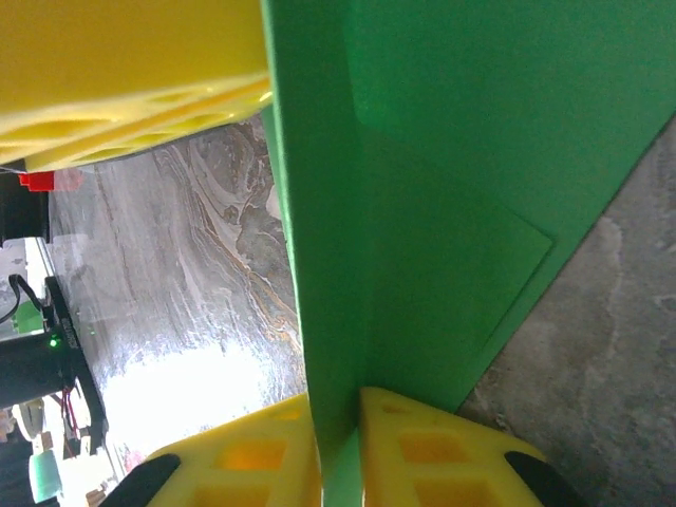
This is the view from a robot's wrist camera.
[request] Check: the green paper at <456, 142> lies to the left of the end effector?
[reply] nope
